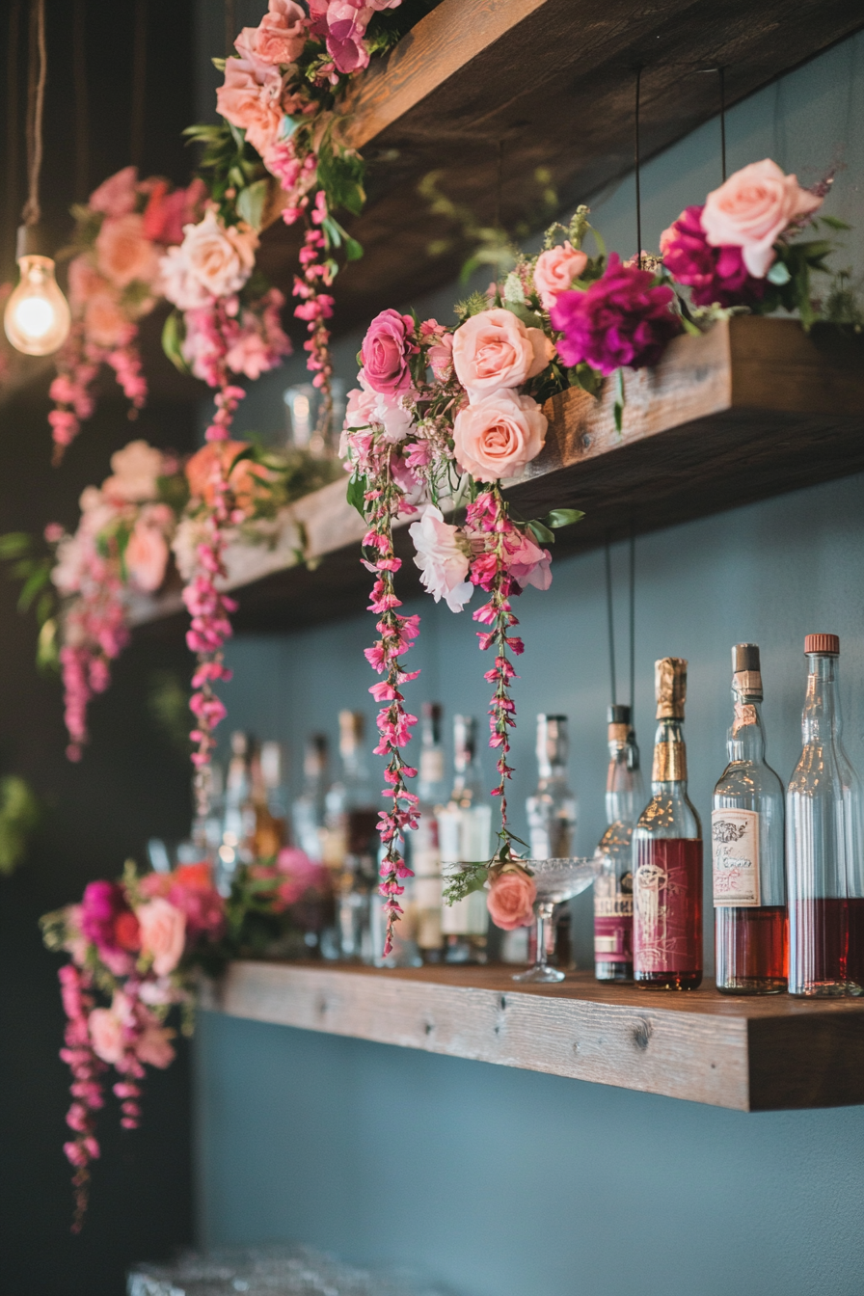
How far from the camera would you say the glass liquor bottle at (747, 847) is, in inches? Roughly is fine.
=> 72 in
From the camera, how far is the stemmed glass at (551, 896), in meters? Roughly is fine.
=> 2.05 m
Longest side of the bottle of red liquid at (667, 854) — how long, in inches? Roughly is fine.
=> 12 in
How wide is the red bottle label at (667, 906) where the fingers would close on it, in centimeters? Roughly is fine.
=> 6 cm
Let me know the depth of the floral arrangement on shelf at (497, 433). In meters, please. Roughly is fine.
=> 1.83 m
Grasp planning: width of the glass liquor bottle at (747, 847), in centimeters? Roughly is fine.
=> 6 cm
